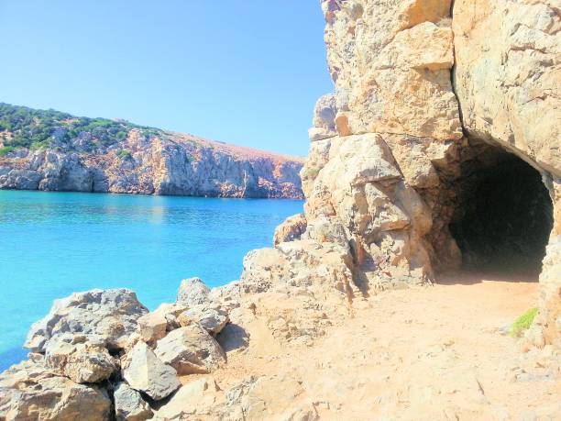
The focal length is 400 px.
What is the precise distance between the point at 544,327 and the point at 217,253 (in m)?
20.3

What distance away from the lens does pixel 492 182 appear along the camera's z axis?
14.1 meters

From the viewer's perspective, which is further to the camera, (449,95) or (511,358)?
(449,95)

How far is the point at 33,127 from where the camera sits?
69500mm

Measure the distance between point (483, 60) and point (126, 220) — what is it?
31527mm

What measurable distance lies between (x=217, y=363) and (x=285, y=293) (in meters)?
2.68

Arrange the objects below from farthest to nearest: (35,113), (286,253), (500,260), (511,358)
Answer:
1. (35,113)
2. (500,260)
3. (286,253)
4. (511,358)

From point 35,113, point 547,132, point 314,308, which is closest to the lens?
point 547,132

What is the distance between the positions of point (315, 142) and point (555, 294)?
1756 cm

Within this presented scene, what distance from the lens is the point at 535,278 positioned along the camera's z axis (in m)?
11.1

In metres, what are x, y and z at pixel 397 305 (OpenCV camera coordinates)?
(2.79, 2.28, 9.49)

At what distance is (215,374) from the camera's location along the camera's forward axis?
6.82 meters

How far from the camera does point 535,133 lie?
7.53 metres

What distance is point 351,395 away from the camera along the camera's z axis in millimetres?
5910

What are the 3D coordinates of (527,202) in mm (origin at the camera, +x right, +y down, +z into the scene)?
(8108, -271, 13039)

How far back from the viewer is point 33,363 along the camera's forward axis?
22.6 feet

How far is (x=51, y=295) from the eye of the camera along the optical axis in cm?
1548

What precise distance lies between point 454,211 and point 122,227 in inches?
1003

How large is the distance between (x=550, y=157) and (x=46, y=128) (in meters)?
78.0

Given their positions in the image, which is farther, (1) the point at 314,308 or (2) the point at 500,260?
(2) the point at 500,260

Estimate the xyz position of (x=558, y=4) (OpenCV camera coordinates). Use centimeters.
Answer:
(484, -359, 691)

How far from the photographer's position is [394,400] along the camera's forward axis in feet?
18.3
